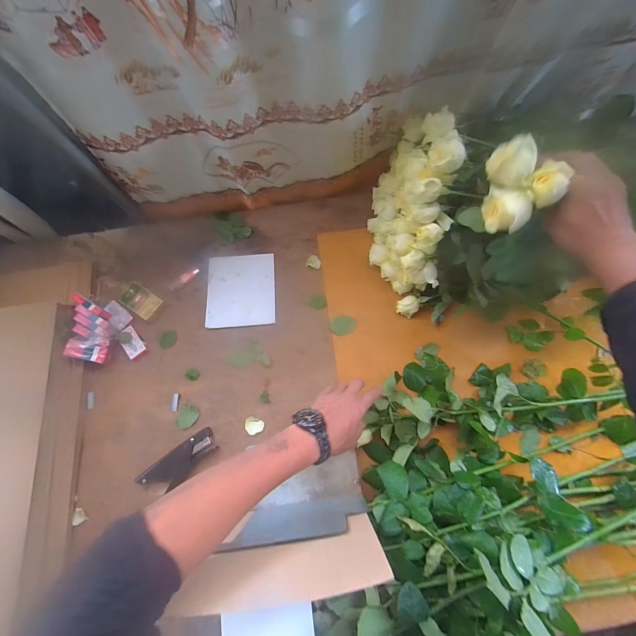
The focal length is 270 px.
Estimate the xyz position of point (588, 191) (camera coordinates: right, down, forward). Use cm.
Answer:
(30.9, -14.5, 31.2)

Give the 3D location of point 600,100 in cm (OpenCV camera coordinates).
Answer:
(56.5, -43.6, 54.5)

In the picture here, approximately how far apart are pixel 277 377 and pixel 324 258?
0.290 metres

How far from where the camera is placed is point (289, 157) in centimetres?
58.8

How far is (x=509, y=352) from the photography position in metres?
0.573

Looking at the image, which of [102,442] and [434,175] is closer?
[434,175]

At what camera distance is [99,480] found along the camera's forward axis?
535 millimetres

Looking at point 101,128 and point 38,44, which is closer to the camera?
point 38,44

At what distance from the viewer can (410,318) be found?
59.4 centimetres

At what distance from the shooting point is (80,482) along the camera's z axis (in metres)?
0.527

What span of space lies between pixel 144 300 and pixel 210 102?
1.356 feet

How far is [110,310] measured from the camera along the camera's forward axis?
23.86 inches

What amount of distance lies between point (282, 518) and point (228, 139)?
0.679m

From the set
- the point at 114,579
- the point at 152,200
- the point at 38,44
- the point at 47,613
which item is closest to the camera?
the point at 47,613

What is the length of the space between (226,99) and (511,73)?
0.492m

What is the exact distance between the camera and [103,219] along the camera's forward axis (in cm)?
69.4

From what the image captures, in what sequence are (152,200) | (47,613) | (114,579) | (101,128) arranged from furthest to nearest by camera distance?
1. (152,200)
2. (101,128)
3. (114,579)
4. (47,613)

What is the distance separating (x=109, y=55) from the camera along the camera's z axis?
38.7 centimetres

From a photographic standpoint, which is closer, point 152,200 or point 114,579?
point 114,579

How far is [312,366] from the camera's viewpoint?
1.901ft

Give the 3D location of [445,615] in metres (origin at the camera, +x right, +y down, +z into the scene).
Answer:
(0.180, 0.420, 0.385)

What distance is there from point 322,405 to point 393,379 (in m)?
0.181

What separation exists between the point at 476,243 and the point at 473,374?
26.8cm
